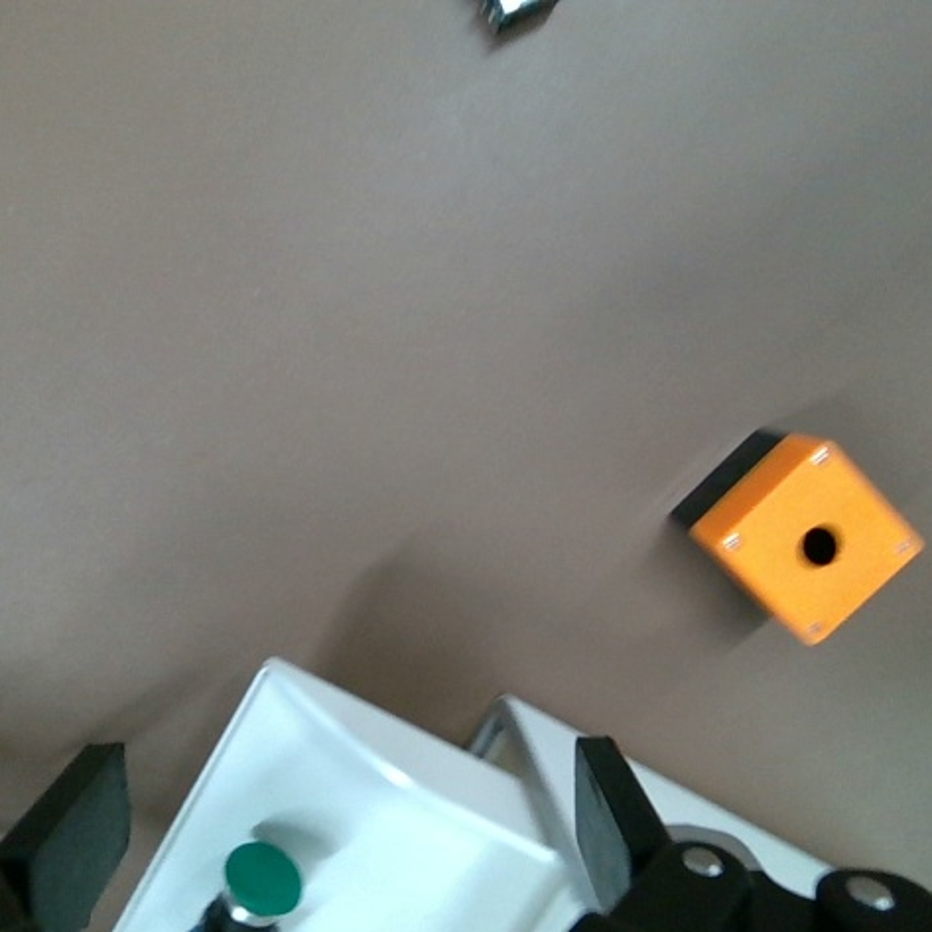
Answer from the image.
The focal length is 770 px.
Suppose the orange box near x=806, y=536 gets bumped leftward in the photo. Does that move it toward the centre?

Yes

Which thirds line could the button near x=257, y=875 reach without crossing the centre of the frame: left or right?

Left

